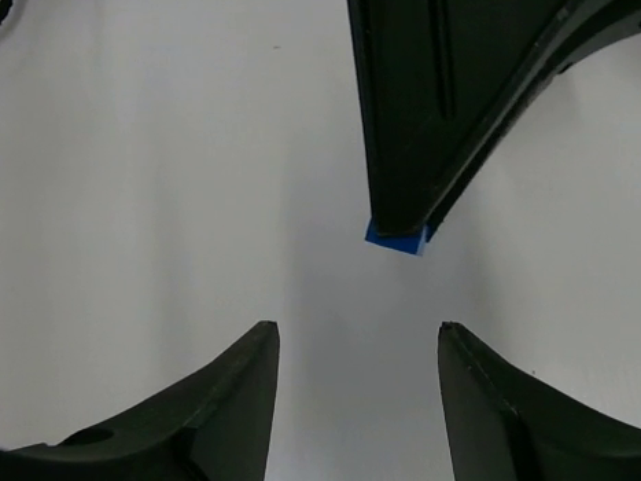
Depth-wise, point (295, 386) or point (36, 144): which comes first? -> point (295, 386)
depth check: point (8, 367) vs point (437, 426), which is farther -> point (8, 367)
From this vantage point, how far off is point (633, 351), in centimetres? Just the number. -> 25.0
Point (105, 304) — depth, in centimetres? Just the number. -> 32.4
